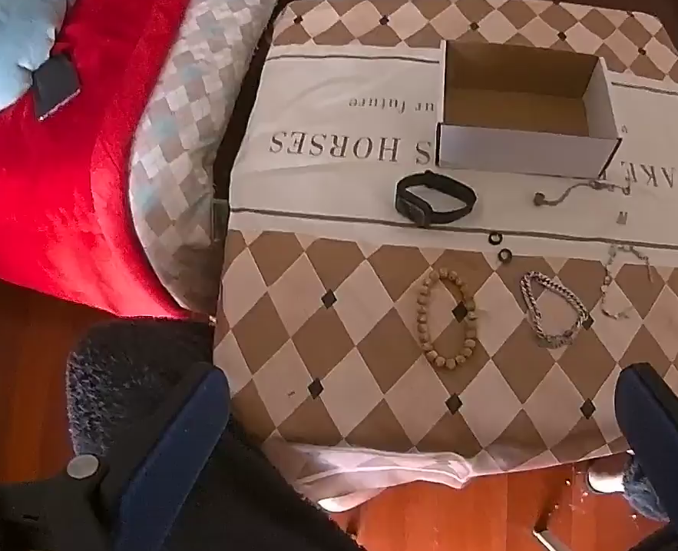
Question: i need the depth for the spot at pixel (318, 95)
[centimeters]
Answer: 52.9 cm

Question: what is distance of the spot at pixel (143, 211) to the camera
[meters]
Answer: 0.515 m

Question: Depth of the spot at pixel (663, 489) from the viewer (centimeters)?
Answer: 7.4 cm

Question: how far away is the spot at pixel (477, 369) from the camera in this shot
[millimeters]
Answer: 395 mm

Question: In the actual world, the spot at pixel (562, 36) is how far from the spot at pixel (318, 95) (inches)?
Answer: 13.2 in

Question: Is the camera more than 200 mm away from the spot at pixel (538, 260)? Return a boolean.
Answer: true

